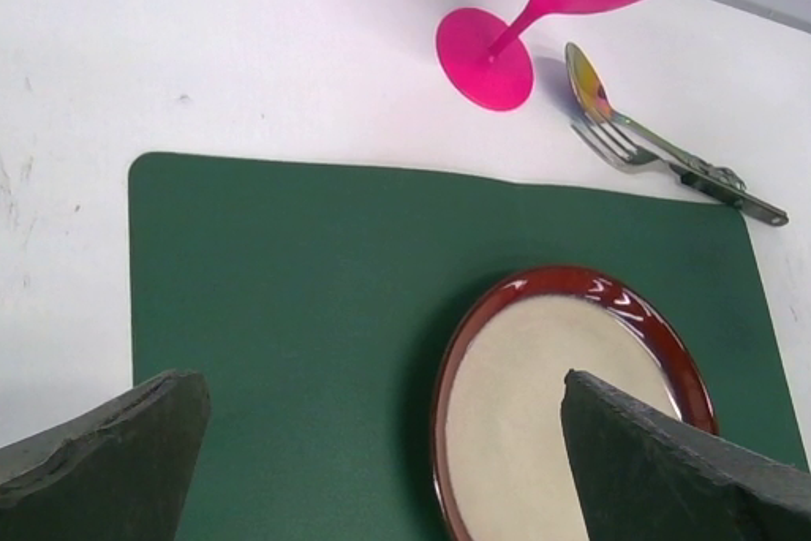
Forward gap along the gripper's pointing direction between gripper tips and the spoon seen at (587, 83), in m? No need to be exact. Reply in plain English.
In the pointing direction, the distance still to close between the jaws and the spoon seen at (587, 83) is 0.30 metres.

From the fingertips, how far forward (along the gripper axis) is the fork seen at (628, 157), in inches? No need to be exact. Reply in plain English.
Depth-wise, along the approach, the fork seen at (628, 157) lies in front of the fingers by 11 inches.

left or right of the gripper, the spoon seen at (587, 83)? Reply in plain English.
For alignment with the spoon seen at (587, 83), the direction of travel is right.

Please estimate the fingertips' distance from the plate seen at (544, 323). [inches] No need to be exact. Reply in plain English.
The separation between the fingertips and the plate seen at (544, 323) measures 9 inches.

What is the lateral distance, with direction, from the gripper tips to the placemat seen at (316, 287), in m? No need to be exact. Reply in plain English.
The TCP must translate sideways to align with the placemat seen at (316, 287), by 0.03 metres left.

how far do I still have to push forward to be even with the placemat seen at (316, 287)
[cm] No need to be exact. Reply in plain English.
In the gripper's forward direction, the gap from the tips to the placemat seen at (316, 287) measures 13 centimetres.

